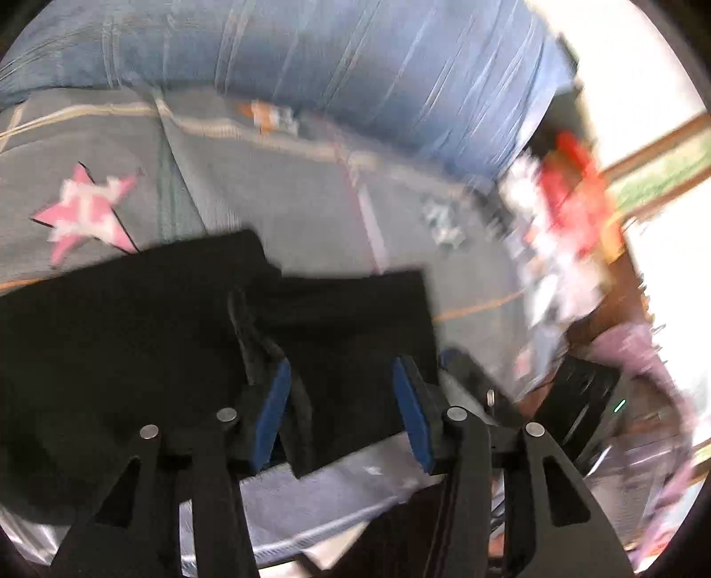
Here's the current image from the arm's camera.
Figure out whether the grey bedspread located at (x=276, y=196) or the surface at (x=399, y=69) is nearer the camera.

The grey bedspread located at (x=276, y=196)

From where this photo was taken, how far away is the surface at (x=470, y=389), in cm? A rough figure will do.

15cm

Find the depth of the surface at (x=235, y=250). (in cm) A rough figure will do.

16cm

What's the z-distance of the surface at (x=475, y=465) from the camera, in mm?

53mm

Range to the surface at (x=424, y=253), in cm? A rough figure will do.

30cm

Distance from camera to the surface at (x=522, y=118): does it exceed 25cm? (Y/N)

Y

